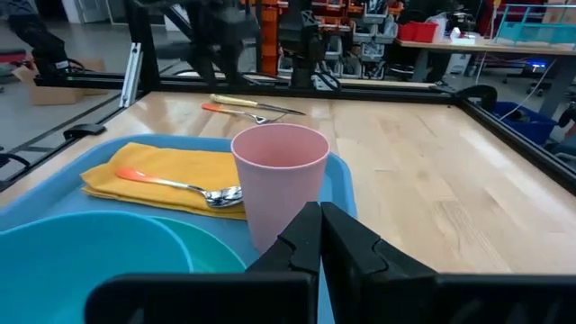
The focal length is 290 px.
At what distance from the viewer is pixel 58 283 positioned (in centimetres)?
19.6

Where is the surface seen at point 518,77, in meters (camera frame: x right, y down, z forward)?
(2.793, -1.038, 3.507)

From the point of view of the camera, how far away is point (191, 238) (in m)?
0.253

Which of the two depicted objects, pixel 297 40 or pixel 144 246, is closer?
pixel 144 246

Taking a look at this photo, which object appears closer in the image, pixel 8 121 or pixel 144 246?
pixel 144 246

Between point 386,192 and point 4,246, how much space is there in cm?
34.9

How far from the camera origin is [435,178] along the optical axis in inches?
15.50

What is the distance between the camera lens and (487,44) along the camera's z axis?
6.664 feet

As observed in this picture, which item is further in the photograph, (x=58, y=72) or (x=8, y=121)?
(x=8, y=121)

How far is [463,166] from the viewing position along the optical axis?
42.5cm

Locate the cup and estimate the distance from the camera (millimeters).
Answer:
[280,180], 216 millimeters

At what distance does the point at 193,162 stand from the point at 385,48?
6.447ft

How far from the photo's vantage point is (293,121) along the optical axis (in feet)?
1.767

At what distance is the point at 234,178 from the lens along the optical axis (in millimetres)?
363

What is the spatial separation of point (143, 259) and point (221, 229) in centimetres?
10.4

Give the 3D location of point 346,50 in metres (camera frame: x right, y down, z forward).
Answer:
(0.423, -0.823, 2.128)

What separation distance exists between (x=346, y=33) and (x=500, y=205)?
192.1cm

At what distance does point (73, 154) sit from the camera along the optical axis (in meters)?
0.408
